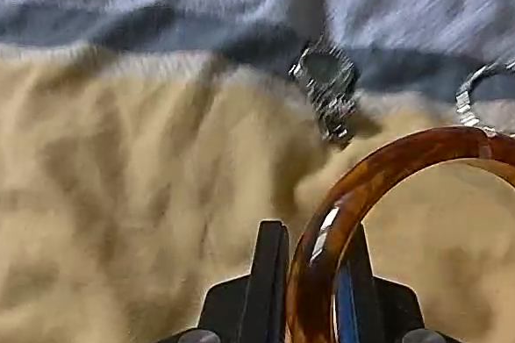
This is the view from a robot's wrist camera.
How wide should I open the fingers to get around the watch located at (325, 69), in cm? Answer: 2.2
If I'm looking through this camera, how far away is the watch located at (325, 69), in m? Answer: 0.220
